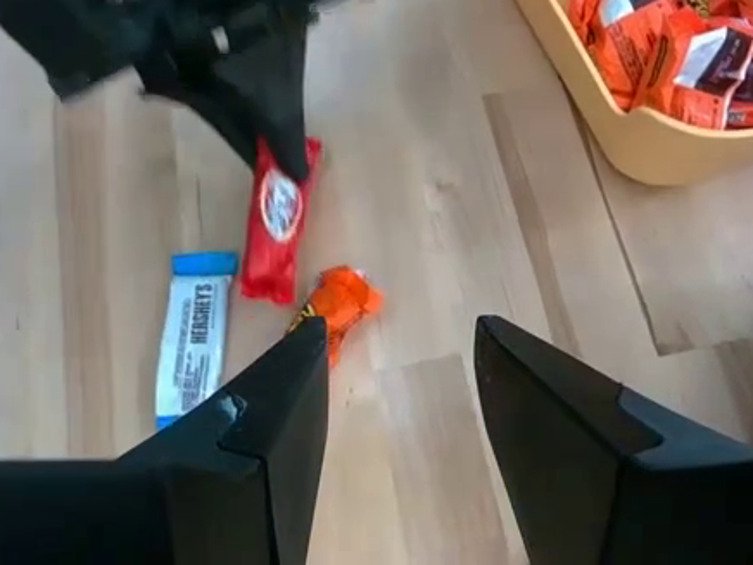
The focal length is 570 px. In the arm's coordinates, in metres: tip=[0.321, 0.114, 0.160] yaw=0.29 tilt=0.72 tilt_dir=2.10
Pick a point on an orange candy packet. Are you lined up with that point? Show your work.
Orange candy packet: pixel (617, 9)
Spot straight below the gripper: (456, 406)
Offset right in the picture ≈ 0.086 m
Offset up in the picture ≈ 0.177 m
Picture right, in the arm's axes = (cos(yaw), sin(yaw)) = (cos(0.29), sin(0.29)) = (0.958, 0.286)
Picture up, in the arm's axes = (-sin(yaw), cos(yaw)) = (-0.286, 0.958)
Move = offset right × picture right + offset up × picture up = 0.086 × (0.958, 0.286) + 0.177 × (-0.286, 0.958) = (0.032, 0.194) m
Goal = tip + move = (0.321, 0.114) + (0.032, 0.194) = (0.353, 0.308) m
Distance to move = √(0.032² + 0.194²) = 0.197 m
Lined up (within 0.02 m)? 0.197 ≥ 0.02, so no
